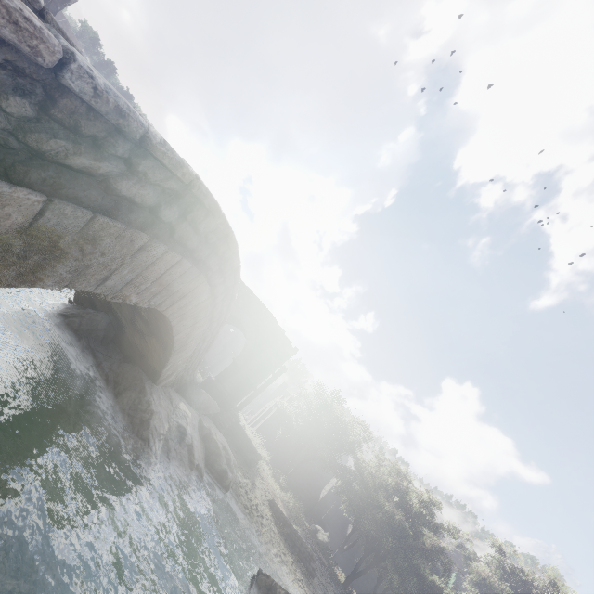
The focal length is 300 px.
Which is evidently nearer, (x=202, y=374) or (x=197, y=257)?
(x=197, y=257)

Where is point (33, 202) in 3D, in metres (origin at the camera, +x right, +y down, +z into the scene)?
(-1.83, -0.65, 2.06)

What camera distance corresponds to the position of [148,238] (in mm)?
3221

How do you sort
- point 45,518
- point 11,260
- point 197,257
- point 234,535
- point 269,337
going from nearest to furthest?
point 11,260 → point 197,257 → point 45,518 → point 234,535 → point 269,337

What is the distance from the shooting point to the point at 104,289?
11.1 ft

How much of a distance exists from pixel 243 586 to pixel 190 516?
3604 millimetres

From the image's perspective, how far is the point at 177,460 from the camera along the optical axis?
29.6 feet

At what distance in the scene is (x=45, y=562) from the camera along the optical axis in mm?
4711

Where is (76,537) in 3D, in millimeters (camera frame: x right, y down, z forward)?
(-4178, 4565, 5629)

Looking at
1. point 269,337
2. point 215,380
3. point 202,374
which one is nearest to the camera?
point 215,380

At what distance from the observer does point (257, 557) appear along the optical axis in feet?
39.4

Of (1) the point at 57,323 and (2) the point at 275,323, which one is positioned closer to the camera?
(1) the point at 57,323

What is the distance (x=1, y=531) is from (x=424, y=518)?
21970 mm

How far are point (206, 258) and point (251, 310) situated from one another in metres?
15.5

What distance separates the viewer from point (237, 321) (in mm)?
20391

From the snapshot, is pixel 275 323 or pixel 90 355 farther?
pixel 275 323

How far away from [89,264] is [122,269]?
454 mm

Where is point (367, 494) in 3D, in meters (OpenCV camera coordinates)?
(4.90, 13.78, 20.75)

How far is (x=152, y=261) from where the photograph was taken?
3598mm

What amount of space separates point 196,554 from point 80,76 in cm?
1162

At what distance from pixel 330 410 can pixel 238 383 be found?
10.7 metres

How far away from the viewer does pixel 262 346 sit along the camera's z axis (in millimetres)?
19125

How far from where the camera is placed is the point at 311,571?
49.1ft
